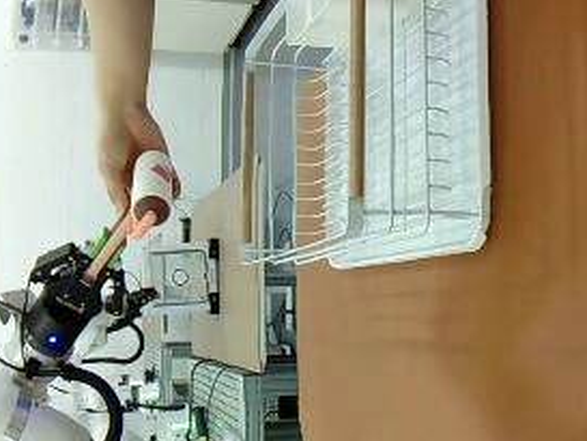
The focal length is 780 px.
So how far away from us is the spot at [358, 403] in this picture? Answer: 109.3 centimetres
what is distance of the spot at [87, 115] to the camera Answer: 380.8 centimetres
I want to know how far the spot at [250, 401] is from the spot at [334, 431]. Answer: 78.2 centimetres
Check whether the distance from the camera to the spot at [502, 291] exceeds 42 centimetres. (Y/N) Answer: Y
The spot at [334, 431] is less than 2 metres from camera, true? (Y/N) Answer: Y
